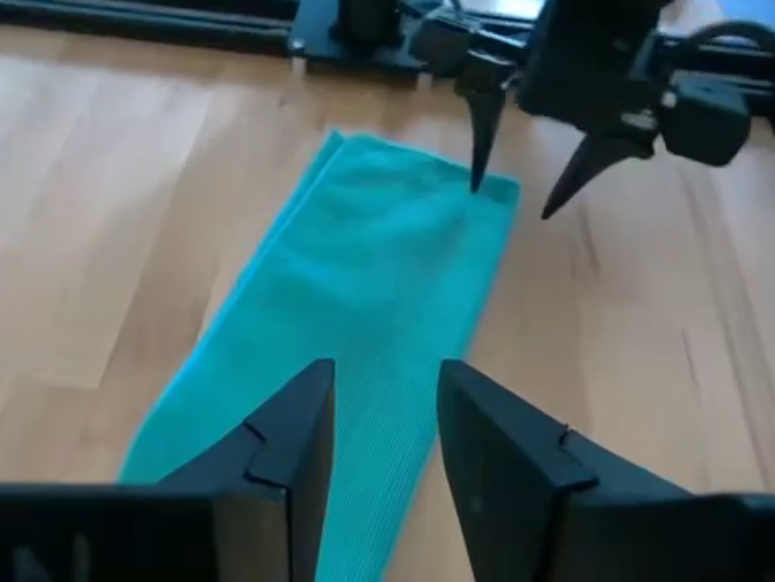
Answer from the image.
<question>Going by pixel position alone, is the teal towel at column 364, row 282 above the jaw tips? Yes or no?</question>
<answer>yes</answer>
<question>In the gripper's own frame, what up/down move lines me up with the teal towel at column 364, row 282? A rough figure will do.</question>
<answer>down by 0.05 metres</answer>
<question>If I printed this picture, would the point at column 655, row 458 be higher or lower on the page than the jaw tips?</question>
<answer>lower</answer>
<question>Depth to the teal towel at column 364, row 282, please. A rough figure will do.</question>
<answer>about 0.34 metres</answer>
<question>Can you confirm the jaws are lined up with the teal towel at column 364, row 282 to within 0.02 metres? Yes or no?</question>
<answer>no</answer>
